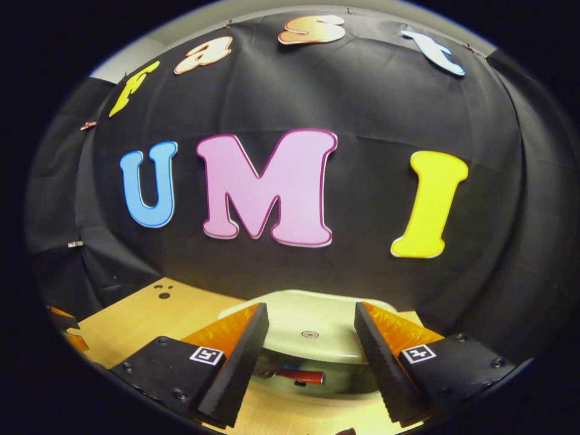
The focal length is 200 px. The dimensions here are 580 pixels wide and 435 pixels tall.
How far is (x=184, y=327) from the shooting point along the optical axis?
45.6cm

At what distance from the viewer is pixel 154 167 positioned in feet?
1.527

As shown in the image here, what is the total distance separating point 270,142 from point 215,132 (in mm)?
163

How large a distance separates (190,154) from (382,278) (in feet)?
2.170

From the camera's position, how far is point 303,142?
1.301 ft

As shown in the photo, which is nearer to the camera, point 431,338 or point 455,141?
point 431,338

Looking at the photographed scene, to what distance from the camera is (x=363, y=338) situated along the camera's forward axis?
99 millimetres

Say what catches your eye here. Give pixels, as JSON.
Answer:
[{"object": "lid", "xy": [309, 329]}]

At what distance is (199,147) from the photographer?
0.454 metres

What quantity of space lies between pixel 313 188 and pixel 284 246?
0.188m

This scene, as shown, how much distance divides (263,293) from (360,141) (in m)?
0.570

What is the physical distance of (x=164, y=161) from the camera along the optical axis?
461mm

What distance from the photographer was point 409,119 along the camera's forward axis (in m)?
0.321

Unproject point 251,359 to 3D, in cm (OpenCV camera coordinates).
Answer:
(-2.4, 8.9, 7.9)

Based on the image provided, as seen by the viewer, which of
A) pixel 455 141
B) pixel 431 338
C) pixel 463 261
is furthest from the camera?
pixel 463 261

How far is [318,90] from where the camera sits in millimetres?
359

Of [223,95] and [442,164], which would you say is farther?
[223,95]

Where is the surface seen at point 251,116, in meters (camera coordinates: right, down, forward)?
(-0.100, -0.279, 0.411)
